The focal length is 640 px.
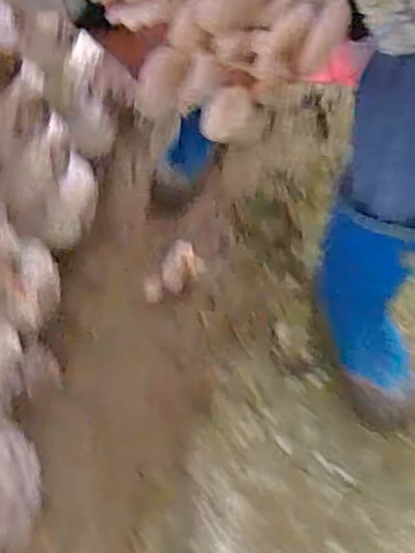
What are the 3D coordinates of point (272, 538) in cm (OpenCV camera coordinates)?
(7.6, 30.4, 76.4)

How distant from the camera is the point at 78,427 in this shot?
953 millimetres

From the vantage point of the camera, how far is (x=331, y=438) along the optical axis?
0.779 m

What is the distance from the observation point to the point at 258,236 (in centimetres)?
102.6

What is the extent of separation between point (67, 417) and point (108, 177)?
1.420 ft

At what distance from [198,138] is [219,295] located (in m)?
0.304

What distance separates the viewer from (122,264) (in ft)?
3.510

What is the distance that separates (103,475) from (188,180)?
1.654 ft

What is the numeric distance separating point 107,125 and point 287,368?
47.9 centimetres

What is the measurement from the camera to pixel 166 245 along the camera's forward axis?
3.505 ft

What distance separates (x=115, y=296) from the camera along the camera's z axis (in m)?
1.038

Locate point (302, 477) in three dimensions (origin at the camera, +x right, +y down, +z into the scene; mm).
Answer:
(114, 239, 780)

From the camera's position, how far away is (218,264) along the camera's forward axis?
103.6 centimetres

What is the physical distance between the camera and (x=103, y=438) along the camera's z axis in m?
0.945

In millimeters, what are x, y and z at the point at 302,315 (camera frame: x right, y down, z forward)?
(126, 51, 855)

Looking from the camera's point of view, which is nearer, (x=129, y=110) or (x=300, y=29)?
(x=300, y=29)

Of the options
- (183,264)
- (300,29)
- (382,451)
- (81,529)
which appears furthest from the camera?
(183,264)

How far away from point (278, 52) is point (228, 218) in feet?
2.376

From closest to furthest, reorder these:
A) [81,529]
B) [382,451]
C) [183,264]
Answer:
[382,451], [81,529], [183,264]

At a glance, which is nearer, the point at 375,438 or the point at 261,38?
the point at 261,38

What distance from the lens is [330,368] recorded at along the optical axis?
808 millimetres

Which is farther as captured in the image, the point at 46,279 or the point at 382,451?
the point at 46,279

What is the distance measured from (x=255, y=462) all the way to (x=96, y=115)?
561 mm
